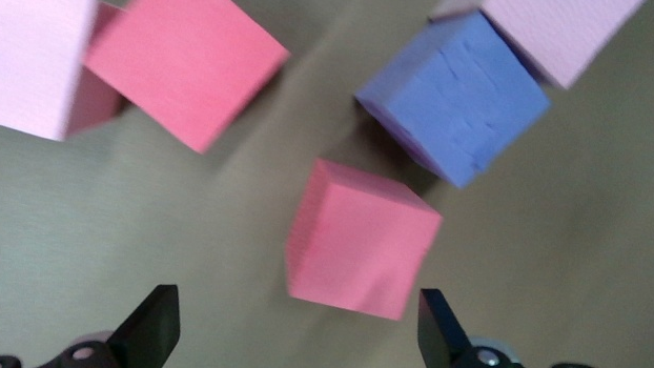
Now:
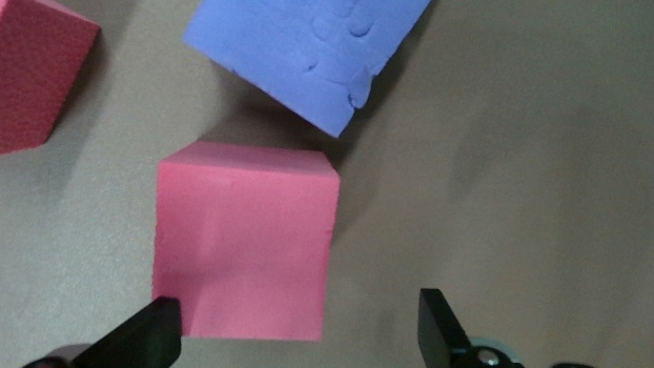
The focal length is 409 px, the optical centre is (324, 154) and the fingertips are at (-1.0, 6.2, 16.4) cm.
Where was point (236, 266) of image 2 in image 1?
[359, 261]
